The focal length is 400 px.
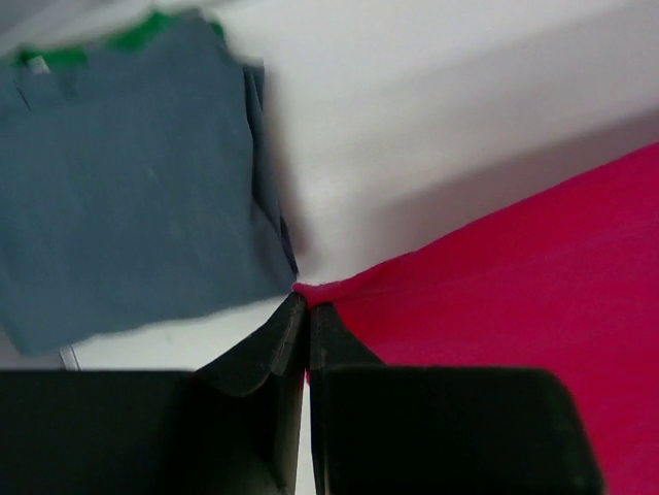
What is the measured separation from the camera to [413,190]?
0.322 meters

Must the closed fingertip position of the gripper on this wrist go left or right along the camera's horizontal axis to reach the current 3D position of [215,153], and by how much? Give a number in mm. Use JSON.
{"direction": "left", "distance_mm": 66}

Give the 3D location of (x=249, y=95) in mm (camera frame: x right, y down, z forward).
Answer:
(-51, -106, 269)

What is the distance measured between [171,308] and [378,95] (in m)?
0.225

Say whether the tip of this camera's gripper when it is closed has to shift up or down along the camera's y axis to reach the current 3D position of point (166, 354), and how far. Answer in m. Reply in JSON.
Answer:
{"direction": "down", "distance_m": 0.076}

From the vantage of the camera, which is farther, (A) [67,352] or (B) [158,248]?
(A) [67,352]

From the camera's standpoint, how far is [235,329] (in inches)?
14.21

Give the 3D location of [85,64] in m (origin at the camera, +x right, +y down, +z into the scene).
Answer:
(-0.172, -0.136, 0.286)

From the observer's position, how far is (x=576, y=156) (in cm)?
30.3

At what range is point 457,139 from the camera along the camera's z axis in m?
0.311

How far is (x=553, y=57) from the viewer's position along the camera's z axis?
293 mm

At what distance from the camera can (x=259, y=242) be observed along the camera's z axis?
0.877 ft

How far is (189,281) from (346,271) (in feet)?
0.419

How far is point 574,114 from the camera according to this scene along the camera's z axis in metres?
0.298

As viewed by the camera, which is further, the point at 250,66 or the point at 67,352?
the point at 67,352

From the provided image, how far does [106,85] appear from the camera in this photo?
27.9 cm

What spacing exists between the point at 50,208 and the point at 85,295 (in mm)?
71

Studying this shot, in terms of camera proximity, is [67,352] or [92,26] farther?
[67,352]

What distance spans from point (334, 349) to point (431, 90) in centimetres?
27.2

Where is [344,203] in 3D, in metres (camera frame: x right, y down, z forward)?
(0.016, -0.041, 0.330)

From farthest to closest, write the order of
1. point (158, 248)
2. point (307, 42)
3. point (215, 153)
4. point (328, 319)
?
point (307, 42)
point (158, 248)
point (215, 153)
point (328, 319)

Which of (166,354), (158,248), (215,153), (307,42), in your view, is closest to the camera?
(215,153)

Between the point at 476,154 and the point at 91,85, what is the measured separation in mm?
288

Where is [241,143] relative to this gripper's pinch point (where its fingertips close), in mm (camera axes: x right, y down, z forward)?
(-49, -88, 110)

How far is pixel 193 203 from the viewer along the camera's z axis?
0.271 meters

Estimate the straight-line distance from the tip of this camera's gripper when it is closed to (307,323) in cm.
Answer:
3.5

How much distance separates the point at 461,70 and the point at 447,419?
32.3 centimetres
